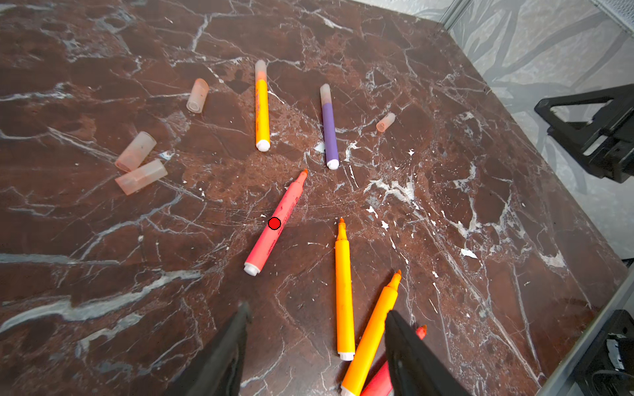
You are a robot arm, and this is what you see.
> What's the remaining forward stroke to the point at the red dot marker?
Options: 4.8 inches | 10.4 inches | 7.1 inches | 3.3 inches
4.8 inches
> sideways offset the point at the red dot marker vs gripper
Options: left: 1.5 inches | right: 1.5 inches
left: 1.5 inches
